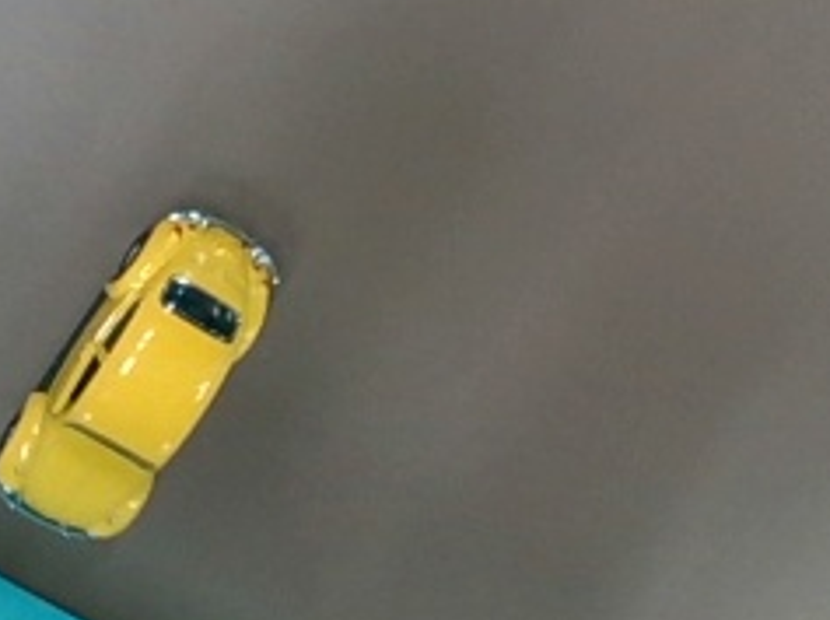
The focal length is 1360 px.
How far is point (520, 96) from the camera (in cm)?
42.8
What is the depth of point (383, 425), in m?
0.45
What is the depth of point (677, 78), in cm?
43.6
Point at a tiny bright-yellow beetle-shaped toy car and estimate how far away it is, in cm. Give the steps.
Location: (131, 380)
Opposite edges: (41, 520), (234, 232)
Size in the image = √((234 − 41)² + (520 − 232)²) = 347 px
True size ≈ 10.0 cm
Depth = focal length × true size ÷ size in the image = 1360 × 10.0 ÷ 347 = 39.2 cm
